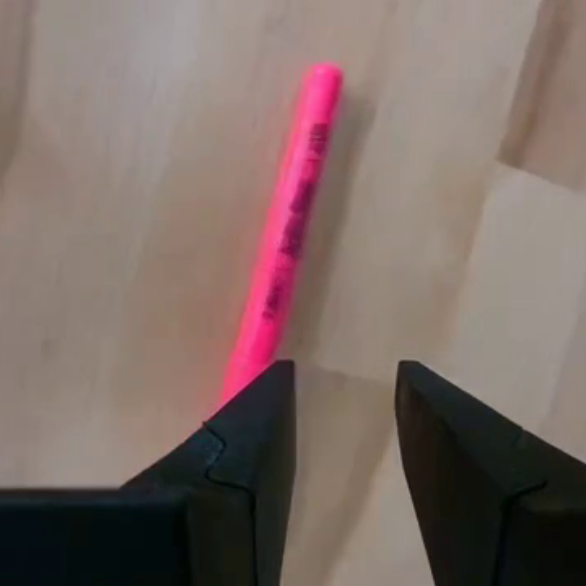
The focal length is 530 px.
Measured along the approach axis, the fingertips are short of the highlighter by 4 cm.
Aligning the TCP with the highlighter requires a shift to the left.
